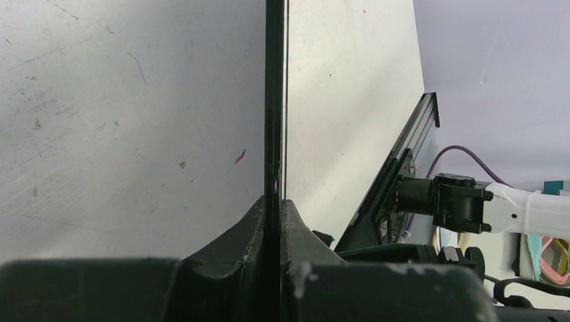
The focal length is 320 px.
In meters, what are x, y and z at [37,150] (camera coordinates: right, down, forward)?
(-0.125, -0.005, 0.158)

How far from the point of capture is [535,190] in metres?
0.73

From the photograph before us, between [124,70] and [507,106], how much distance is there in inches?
28.72

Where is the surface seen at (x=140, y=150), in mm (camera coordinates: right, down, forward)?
(-92, -7, 200)

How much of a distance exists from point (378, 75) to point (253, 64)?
278 millimetres

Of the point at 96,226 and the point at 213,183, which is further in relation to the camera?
the point at 213,183

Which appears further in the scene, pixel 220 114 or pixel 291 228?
pixel 220 114

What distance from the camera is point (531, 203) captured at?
399 mm

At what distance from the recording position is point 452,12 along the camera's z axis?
598 millimetres

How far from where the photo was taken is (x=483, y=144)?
0.73m

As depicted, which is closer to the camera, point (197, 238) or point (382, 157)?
point (197, 238)

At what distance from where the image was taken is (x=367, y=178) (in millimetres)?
475

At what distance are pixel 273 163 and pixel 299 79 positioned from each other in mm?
240

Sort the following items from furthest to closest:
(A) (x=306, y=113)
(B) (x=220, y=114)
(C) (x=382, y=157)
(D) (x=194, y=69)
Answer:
(C) (x=382, y=157), (A) (x=306, y=113), (B) (x=220, y=114), (D) (x=194, y=69)

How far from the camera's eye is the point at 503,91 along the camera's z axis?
0.64m

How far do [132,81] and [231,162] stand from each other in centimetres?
9.7

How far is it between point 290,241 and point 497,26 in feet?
2.22

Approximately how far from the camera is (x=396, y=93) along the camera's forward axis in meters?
0.55

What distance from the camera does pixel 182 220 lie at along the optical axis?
0.23 metres

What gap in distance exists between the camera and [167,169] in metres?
0.21

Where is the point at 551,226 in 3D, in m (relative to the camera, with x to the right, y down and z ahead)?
(0.332, 0.082, 0.382)

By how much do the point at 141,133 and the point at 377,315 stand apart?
200 mm

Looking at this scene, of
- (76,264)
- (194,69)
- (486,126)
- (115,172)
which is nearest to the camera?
(76,264)
